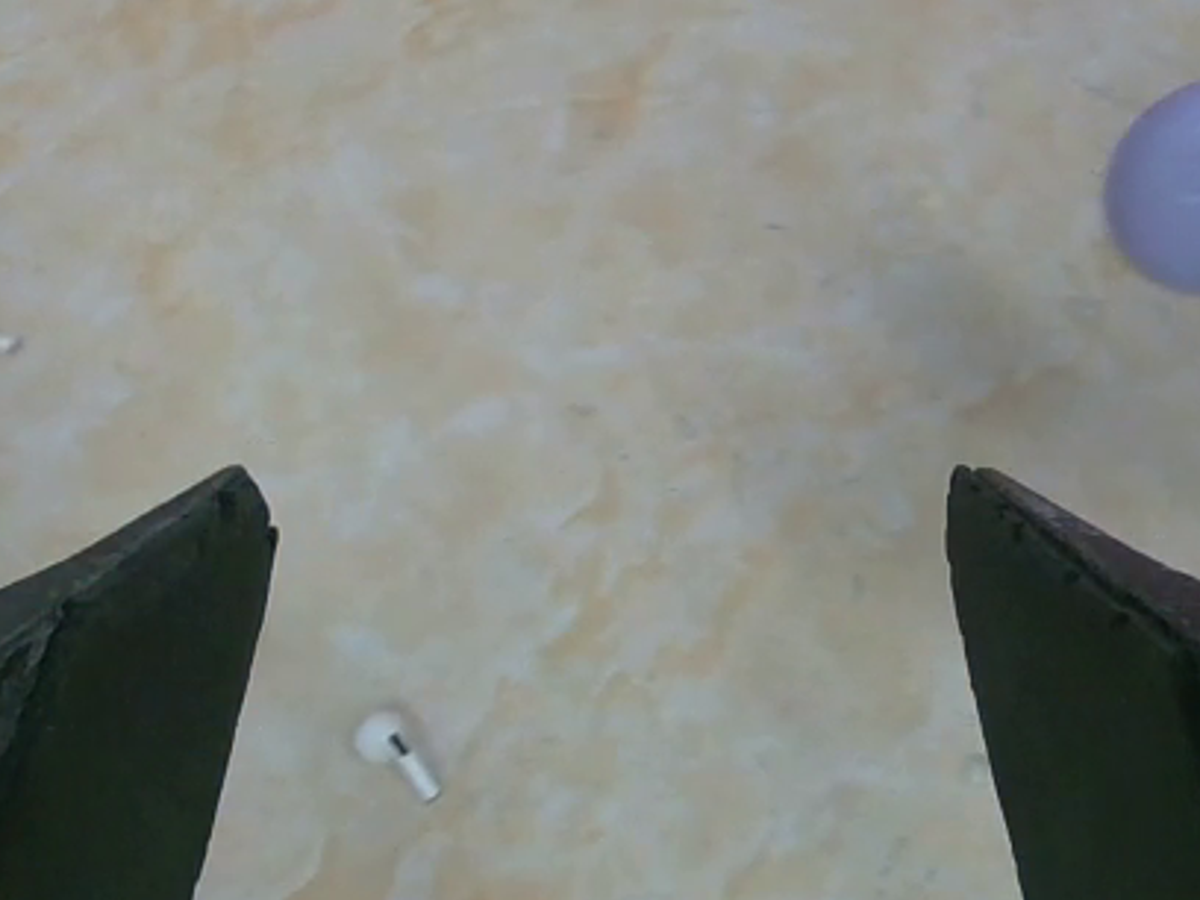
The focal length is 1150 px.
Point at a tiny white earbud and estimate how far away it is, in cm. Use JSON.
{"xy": [383, 739], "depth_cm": 36.3}
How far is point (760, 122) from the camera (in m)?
0.470
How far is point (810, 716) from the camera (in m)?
0.366
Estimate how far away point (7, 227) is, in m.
0.469
